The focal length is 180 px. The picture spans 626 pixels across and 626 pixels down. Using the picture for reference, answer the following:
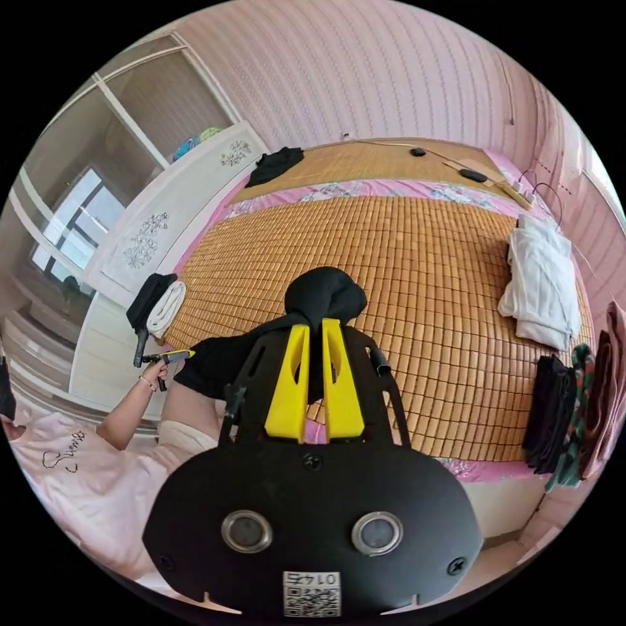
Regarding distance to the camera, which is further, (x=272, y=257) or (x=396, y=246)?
(x=272, y=257)

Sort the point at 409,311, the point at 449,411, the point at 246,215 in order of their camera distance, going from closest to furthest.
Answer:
the point at 449,411, the point at 409,311, the point at 246,215

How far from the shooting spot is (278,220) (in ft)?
2.505

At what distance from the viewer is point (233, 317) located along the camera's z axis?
1.943 feet

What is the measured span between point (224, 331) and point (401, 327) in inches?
21.27

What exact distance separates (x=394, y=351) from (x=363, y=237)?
0.378 metres

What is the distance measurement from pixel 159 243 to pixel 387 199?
4.310 ft

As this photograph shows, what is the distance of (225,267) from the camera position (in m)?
0.746

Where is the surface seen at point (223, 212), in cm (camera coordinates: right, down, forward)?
(-64.7, -75.3, 107.3)

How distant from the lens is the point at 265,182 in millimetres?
1076

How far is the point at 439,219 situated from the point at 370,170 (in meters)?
0.516

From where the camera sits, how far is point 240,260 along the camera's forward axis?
0.719 meters

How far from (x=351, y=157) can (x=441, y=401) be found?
1324 millimetres

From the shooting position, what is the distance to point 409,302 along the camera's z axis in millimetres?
417

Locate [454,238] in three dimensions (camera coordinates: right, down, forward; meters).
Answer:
(0.437, -0.250, 0.437)

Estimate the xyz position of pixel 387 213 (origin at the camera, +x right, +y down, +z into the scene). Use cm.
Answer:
(26.3, -38.1, 56.5)

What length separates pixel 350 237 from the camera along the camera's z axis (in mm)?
571

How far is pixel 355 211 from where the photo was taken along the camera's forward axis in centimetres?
62.1

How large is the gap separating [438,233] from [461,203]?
0.800 feet

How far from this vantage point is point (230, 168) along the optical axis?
107.9cm

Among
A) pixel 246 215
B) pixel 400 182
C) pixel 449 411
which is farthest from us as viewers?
pixel 246 215

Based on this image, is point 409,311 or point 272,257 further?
point 272,257
